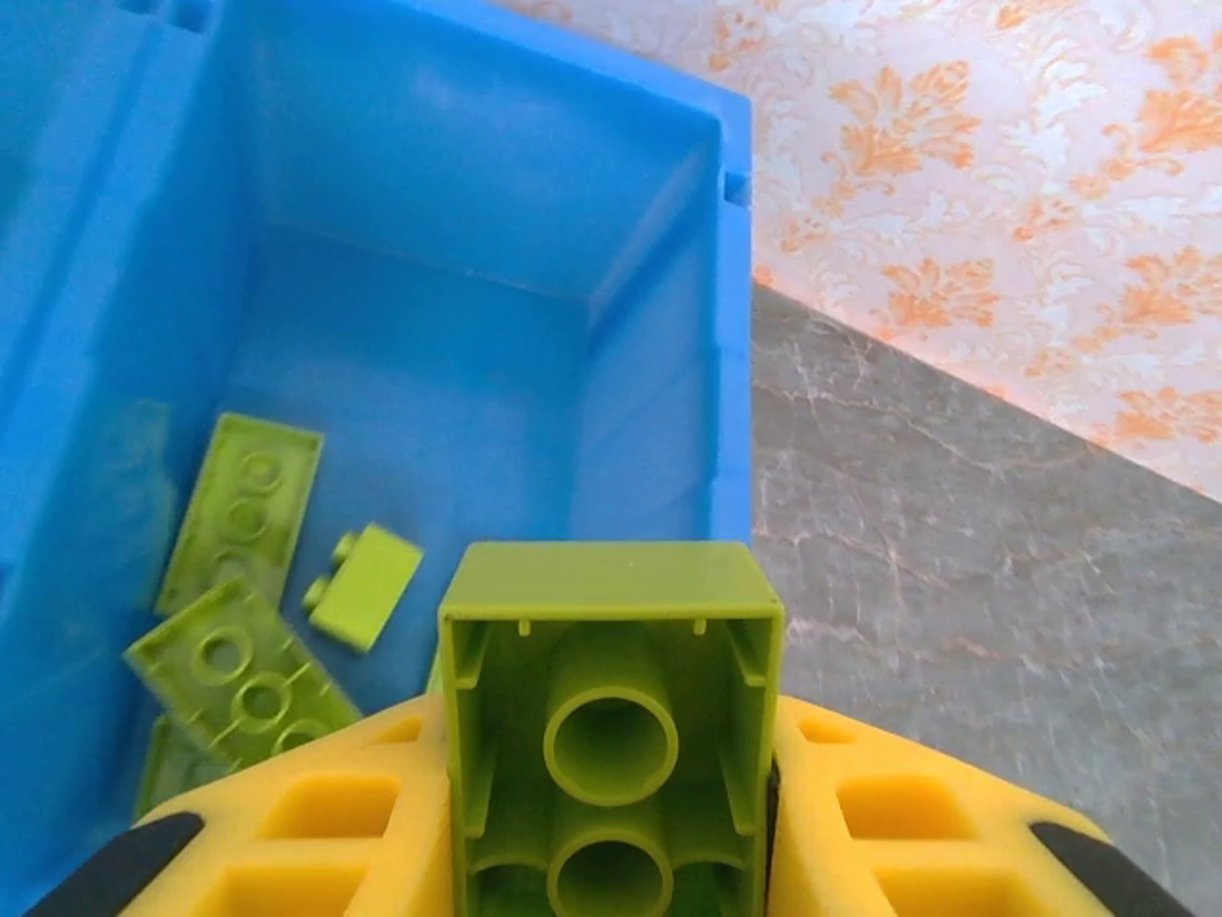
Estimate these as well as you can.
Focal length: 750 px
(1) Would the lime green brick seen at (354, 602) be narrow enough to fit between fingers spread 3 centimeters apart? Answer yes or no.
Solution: yes
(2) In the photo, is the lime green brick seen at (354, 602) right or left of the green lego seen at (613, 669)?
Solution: left
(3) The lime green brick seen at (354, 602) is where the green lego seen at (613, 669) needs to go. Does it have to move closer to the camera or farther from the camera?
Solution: farther
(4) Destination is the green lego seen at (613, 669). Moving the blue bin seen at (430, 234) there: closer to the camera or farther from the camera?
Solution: closer
